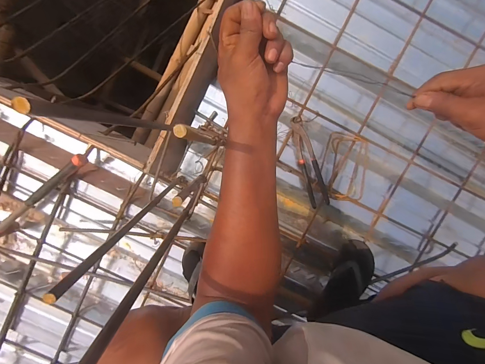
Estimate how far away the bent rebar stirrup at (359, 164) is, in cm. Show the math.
Edge pixels: (343, 132), (343, 200)
True size ≈ 17.3 cm
Size in the image = 200 − 132 = 68 px
Focal length ≈ 270 px
Distance from the camera = focal length × true size ÷ size in the image = 270 × 17.3 ÷ 68 = 68.7 cm
